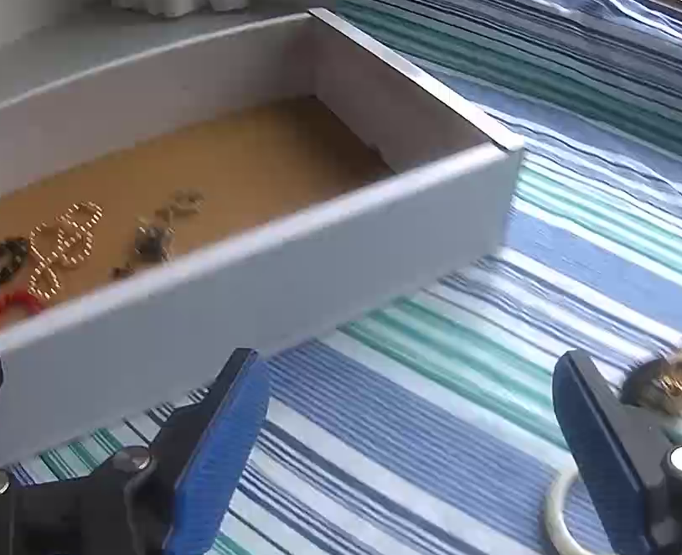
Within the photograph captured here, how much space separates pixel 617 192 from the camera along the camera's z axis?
1.456 feet

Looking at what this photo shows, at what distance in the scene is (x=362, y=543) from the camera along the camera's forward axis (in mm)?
255

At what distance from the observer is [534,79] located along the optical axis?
0.561m

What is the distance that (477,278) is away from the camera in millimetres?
377

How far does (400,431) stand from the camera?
30.1 cm

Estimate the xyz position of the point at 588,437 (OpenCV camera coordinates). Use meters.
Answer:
(0.047, 0.033, 0.090)

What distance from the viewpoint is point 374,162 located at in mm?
475

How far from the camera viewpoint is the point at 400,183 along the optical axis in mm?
299

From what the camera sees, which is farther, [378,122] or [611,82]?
[611,82]

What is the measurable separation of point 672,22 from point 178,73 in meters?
0.566

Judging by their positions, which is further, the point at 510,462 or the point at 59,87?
the point at 59,87

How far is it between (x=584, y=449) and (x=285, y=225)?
0.211m

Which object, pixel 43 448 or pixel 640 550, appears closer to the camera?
pixel 640 550

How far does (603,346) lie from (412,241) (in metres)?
0.158

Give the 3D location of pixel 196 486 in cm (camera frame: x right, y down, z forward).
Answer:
(-2.6, 3.6, 8.2)

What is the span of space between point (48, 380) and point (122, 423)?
69 mm

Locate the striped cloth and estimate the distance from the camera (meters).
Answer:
(417, 476), 0.281 meters

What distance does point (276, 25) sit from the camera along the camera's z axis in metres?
0.488
